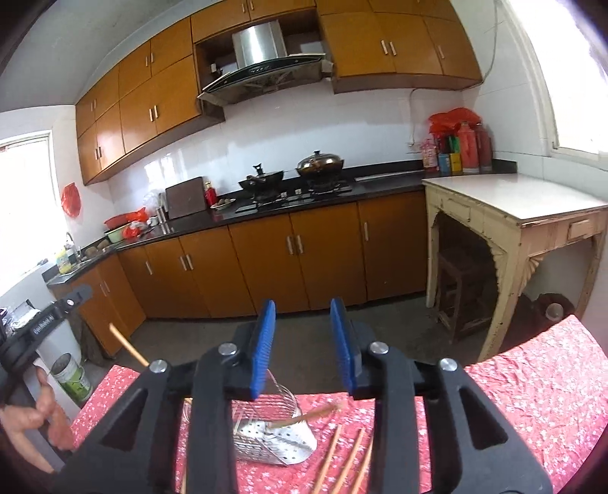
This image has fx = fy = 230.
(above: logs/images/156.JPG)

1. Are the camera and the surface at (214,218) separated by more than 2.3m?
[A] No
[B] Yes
A
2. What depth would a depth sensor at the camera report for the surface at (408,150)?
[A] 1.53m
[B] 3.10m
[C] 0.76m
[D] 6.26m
A
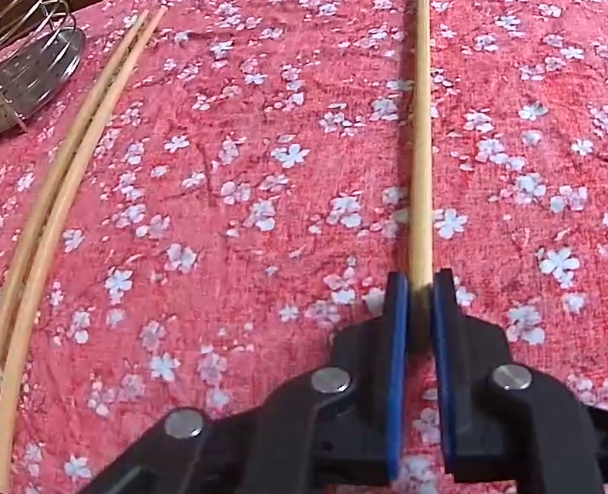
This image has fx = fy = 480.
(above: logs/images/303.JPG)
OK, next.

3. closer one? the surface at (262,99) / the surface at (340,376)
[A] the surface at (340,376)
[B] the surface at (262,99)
A
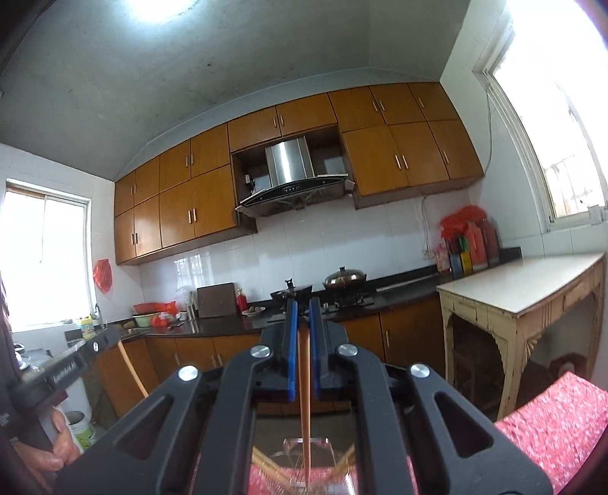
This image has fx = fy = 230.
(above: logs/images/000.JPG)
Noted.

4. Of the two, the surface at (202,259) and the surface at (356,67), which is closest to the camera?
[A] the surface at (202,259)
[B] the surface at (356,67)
B
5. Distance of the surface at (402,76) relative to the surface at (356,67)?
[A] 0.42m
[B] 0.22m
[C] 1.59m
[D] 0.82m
A
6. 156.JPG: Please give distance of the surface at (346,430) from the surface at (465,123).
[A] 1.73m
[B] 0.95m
A
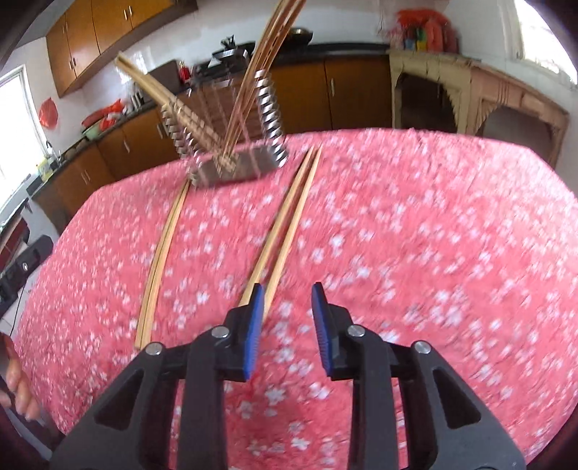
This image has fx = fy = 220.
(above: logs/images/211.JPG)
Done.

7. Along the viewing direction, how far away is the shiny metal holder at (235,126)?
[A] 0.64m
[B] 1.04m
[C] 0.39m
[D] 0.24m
D
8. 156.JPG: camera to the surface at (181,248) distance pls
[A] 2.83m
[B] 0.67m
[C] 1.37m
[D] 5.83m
C
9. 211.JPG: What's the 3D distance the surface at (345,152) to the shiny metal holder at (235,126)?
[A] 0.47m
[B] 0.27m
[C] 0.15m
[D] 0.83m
C
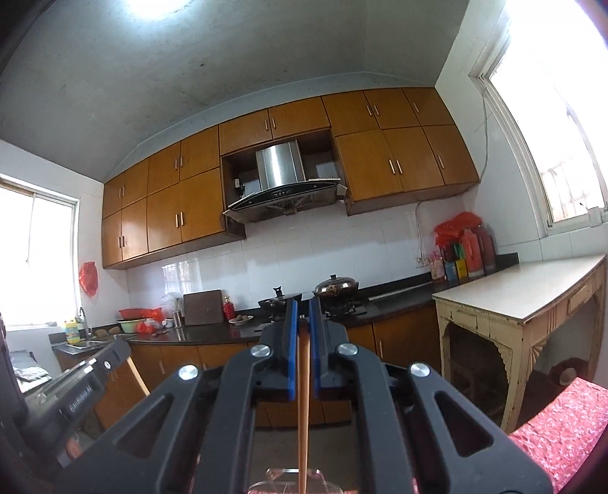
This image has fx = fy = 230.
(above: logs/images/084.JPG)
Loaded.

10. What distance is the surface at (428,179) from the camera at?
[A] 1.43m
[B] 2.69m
A
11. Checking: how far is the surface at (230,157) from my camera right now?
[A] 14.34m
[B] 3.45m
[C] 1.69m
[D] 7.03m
C
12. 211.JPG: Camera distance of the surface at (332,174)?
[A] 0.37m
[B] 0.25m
B
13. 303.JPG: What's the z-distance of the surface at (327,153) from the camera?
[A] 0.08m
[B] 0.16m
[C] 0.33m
B
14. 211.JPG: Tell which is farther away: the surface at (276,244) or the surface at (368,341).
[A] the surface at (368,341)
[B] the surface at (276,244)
B
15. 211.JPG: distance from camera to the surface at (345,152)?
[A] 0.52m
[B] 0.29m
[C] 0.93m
B
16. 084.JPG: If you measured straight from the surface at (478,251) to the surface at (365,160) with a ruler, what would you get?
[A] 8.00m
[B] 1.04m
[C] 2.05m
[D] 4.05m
B
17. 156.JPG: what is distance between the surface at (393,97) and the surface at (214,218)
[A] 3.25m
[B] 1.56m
B
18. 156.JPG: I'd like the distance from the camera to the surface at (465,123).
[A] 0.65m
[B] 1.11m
B
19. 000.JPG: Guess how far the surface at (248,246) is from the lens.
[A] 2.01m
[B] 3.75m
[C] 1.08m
A
